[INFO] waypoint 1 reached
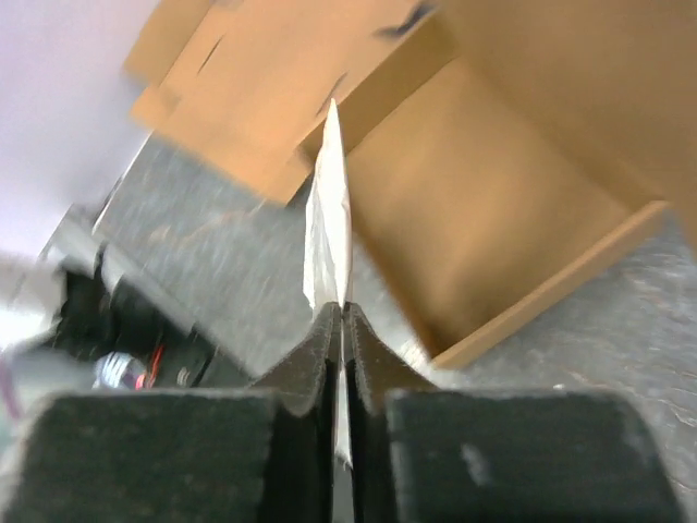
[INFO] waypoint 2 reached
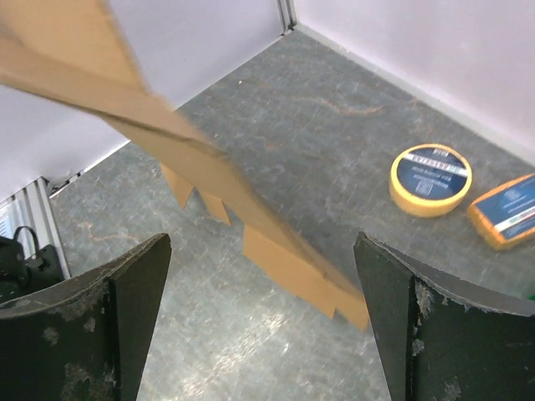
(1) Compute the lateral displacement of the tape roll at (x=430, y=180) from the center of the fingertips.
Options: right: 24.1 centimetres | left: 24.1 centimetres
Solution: right: 24.1 centimetres
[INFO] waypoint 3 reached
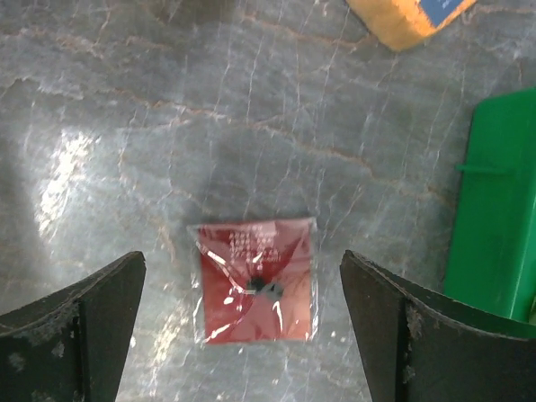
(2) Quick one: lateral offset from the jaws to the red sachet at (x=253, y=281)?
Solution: right: 0.6 centimetres
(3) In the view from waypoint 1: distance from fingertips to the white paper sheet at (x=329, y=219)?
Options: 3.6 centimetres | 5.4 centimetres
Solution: 3.6 centimetres
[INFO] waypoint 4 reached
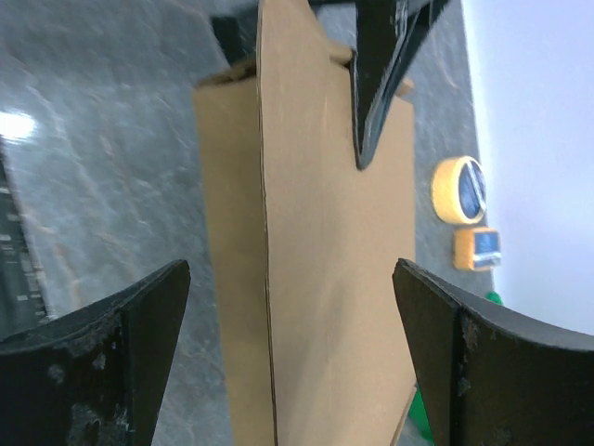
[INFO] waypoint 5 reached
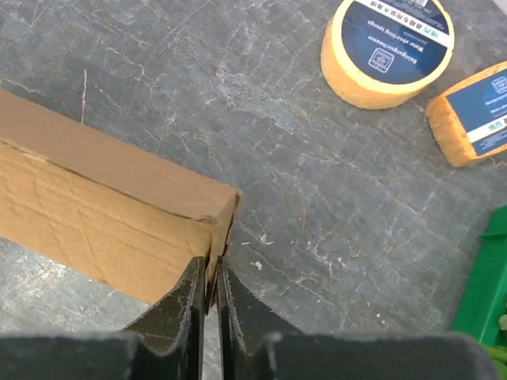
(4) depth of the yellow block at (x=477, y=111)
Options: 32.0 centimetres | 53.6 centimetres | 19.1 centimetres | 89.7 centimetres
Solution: 32.0 centimetres
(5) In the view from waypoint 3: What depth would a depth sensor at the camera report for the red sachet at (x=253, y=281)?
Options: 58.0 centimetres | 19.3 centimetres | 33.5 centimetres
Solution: 19.3 centimetres
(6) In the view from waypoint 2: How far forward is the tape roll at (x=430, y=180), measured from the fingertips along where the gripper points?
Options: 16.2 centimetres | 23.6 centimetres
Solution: 23.6 centimetres
